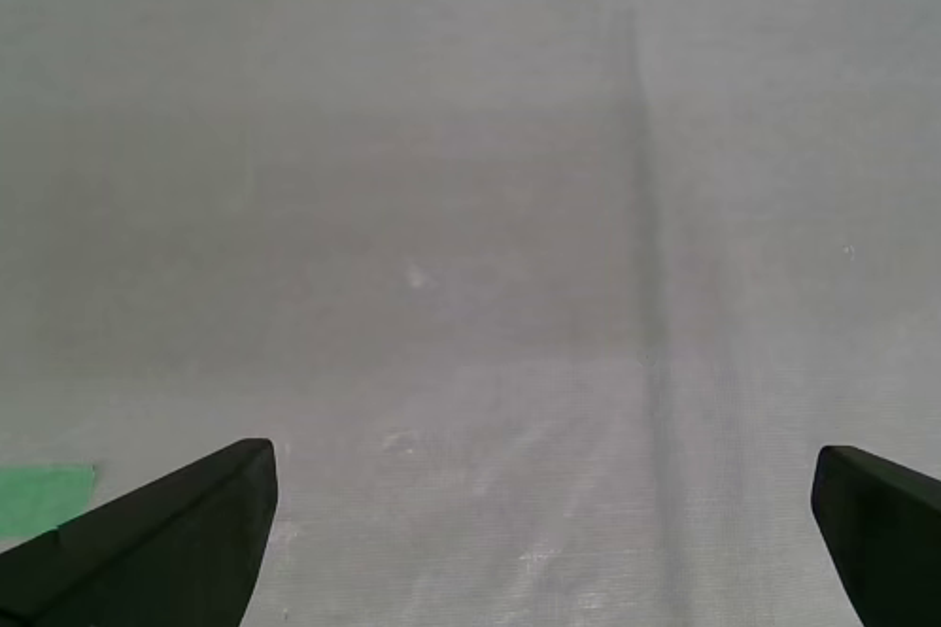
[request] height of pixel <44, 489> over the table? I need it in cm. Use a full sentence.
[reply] Measured up from the table, pixel <44, 489> is at 0.0 cm.
